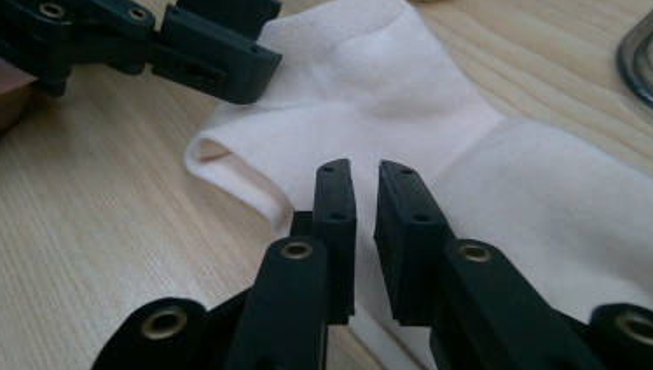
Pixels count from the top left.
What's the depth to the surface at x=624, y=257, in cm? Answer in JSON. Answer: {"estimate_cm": 8.8}
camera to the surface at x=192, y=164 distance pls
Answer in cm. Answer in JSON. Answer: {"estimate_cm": 13.5}
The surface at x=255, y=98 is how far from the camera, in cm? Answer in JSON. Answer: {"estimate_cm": 13.7}
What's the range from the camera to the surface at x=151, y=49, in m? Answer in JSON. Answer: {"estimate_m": 0.119}
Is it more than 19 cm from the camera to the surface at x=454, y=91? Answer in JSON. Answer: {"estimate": false}
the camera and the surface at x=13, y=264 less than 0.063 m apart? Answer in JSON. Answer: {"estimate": false}
